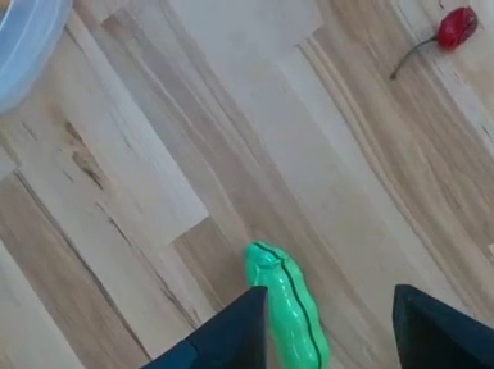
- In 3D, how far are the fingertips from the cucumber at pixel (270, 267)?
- 13.6 cm
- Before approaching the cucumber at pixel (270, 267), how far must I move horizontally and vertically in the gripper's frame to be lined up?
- 2.6 cm left and 4.8 cm down
